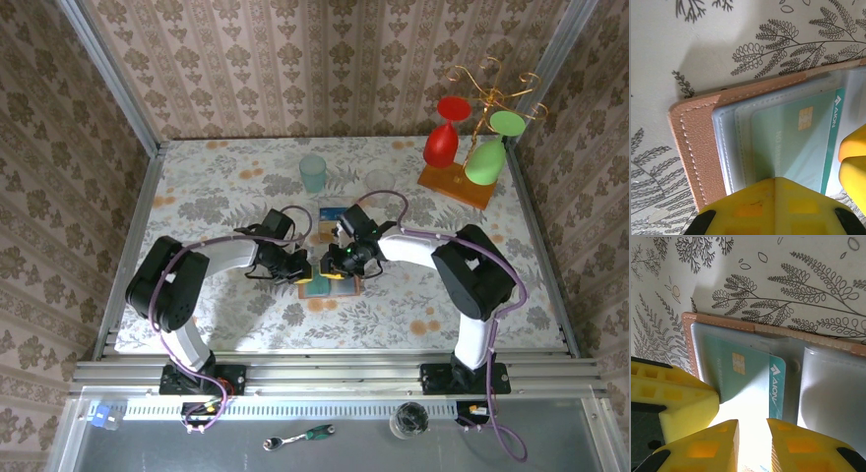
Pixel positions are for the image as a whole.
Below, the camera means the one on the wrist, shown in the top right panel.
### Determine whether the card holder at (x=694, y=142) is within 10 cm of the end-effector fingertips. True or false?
True.

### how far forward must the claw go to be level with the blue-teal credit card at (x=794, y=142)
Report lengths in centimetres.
0.9 cm more.

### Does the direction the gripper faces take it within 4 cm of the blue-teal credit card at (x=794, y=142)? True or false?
True.

